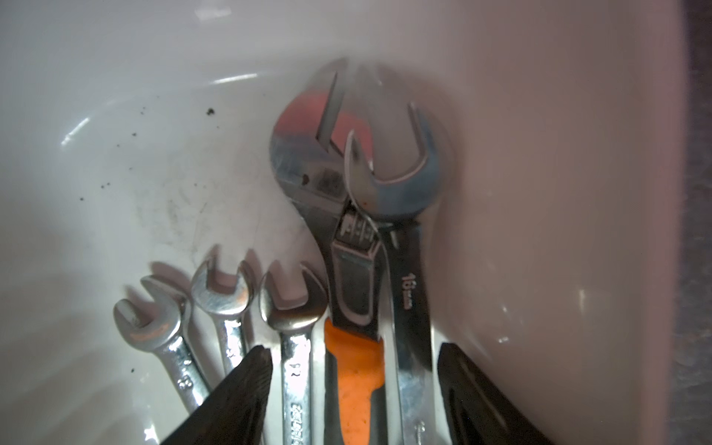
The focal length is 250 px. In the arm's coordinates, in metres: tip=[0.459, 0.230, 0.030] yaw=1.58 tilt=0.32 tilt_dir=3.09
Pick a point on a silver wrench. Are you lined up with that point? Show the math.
Silver wrench: at (223, 302)
Where the gripper would land: (353, 359)
Gap right in the picture ≈ -0.053 m
Gap up in the picture ≈ 0.017 m
Picture right, in the arm's axes = (cos(yaw), sin(yaw)) = (cos(1.58), sin(1.58)) = (-0.009, 1.000)
Picture up, in the arm's axes = (-sin(yaw), cos(yaw)) = (-1.000, -0.009)
Move = gap right · picture right + gap up · picture up = -0.053 · (-0.009, 1.000) + 0.017 · (-1.000, -0.009) = (-0.017, -0.053) m
Target = tip + move = (0.459, 0.230) + (-0.017, -0.053) = (0.442, 0.177) m
Distance to move = √((-0.017)² + (-0.053)²) = 0.056 m
Lined up (within 0.02 m)? 0.056 ≥ 0.02, so no
